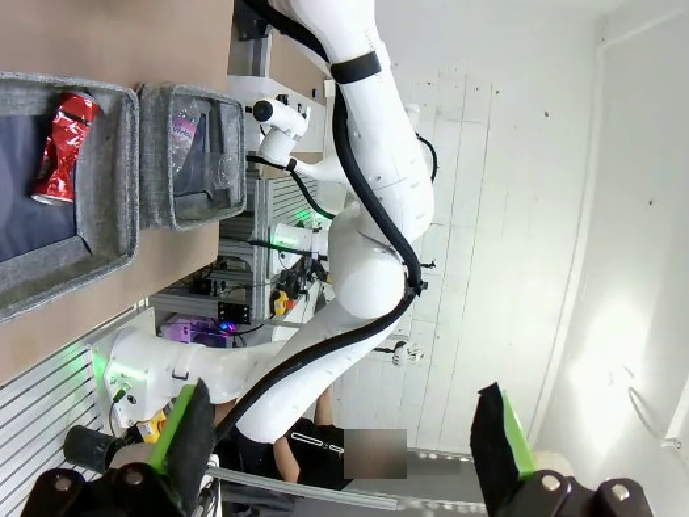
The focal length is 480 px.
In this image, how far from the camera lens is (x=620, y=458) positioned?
2.117m

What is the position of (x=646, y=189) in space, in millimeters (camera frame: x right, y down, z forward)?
(1751, -412, 2374)

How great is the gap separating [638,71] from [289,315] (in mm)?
2607

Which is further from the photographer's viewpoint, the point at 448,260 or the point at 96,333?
the point at 448,260

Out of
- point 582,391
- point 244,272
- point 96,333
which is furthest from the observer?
point 582,391

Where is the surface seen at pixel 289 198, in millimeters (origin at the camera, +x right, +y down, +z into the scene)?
(-262, -287, 2267)

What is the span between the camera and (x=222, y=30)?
2.918 ft

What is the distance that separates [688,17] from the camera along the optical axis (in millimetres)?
1798

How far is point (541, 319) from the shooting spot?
11.637 ft

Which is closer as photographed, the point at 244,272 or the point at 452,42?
the point at 244,272

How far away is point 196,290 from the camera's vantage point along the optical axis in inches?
96.19

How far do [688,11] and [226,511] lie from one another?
12.441ft

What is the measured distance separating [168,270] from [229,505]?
2.166 metres

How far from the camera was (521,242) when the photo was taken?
348.3 centimetres

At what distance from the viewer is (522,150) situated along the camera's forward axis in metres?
3.391

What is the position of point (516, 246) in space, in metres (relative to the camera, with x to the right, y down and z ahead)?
(1.311, -0.102, 3.492)

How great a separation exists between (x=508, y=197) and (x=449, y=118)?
0.737 meters

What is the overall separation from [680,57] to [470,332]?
2.516 m

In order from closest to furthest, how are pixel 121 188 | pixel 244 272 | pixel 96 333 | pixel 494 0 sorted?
pixel 121 188 < pixel 96 333 < pixel 244 272 < pixel 494 0

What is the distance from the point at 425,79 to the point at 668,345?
2.505 m

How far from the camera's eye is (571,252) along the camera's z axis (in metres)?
3.433

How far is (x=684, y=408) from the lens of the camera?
1622 mm

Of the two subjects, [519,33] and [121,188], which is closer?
[121,188]
